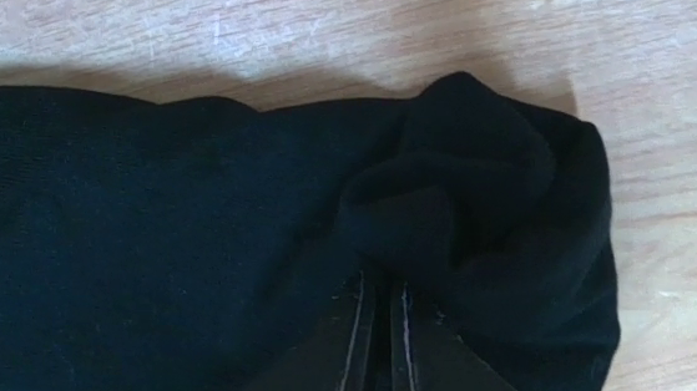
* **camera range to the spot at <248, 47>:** 15.2 cm
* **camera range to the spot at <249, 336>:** 17.7 cm
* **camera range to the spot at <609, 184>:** 15.1 cm
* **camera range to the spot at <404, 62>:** 14.9 cm
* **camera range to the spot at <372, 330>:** 11.7 cm
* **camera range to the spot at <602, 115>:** 14.8 cm
